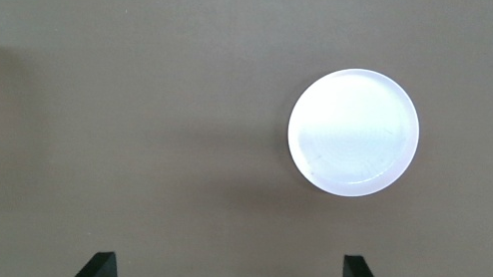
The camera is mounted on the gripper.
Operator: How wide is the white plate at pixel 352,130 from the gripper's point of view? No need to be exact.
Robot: ~19 cm
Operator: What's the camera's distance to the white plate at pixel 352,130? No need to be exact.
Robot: ~56 cm
